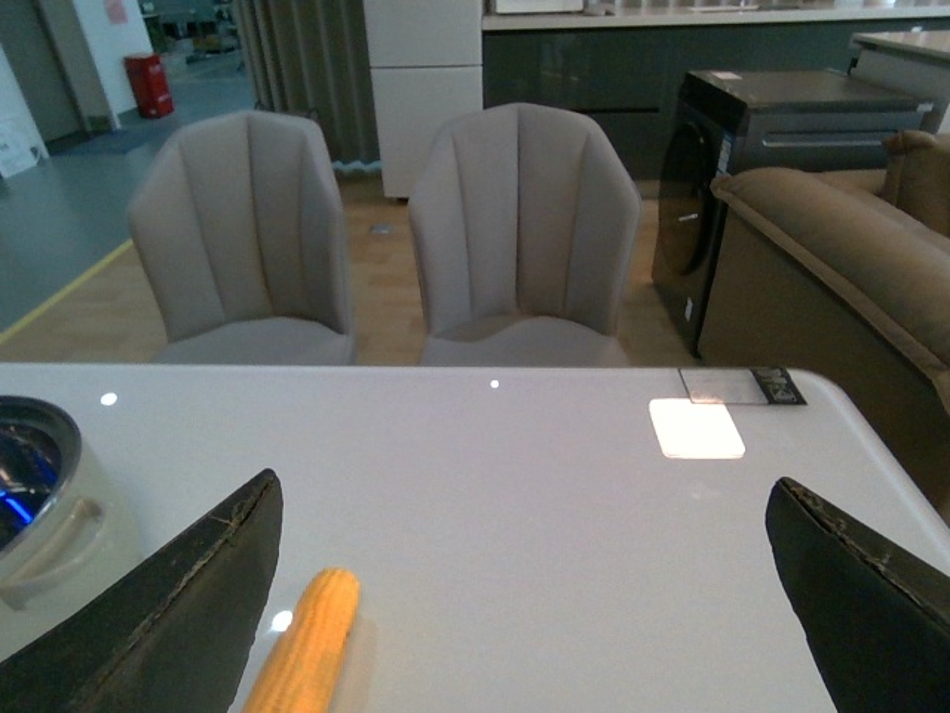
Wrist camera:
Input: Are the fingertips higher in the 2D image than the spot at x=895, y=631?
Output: yes
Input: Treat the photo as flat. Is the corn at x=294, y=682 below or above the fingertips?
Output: below
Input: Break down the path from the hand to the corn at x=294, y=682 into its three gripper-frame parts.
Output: 12.3 centimeters to the left / 29.0 centimeters down / 14.4 centimeters forward
